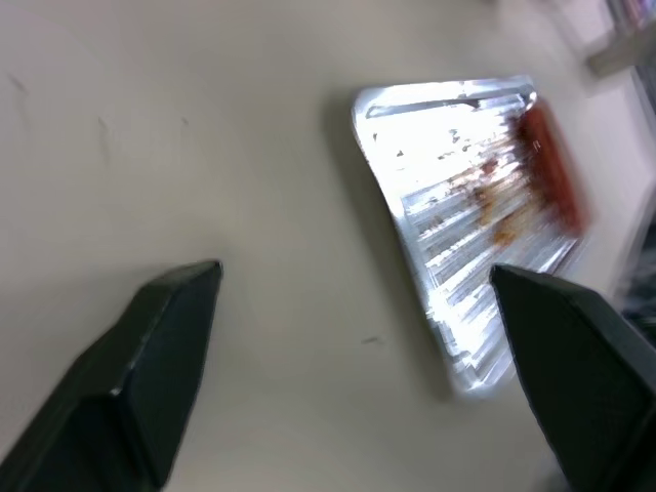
- est. distance the tray at 461,226 to the spot at pixel 461,362: 6 cm
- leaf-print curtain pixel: No leaf-print curtain visible
- lens-to-spot at pixel 638,358 distance: 6 cm
- sensor-to-spot at pixel 565,231 distance: 25 cm
